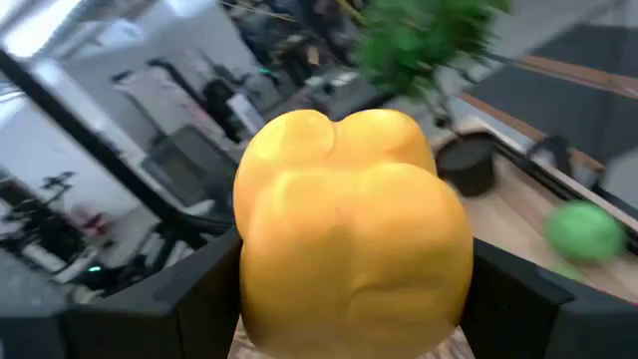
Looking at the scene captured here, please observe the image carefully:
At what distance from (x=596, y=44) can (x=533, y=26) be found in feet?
2.815

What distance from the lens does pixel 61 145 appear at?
4.226 m

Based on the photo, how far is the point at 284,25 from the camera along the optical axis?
143.30 inches

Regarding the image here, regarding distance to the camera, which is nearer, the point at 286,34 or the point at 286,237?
the point at 286,237

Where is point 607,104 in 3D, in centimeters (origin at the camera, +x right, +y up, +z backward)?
(161.3, 42.8, -176.9)

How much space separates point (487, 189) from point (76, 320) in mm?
708

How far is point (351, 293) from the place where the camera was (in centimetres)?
7.3

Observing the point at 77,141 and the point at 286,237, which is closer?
the point at 286,237

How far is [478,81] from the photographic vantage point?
269.6 cm

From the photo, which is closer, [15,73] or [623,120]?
[15,73]

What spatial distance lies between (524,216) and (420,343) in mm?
595

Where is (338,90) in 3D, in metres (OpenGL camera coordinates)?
(0.083, 0.346, -1.223)

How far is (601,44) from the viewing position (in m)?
2.227

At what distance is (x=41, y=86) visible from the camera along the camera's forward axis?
59.5 centimetres

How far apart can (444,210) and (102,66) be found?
5.205 m

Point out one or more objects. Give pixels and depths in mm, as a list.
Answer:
- pepper (351, 244): 71 mm

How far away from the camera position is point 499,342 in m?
0.075

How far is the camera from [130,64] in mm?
4265
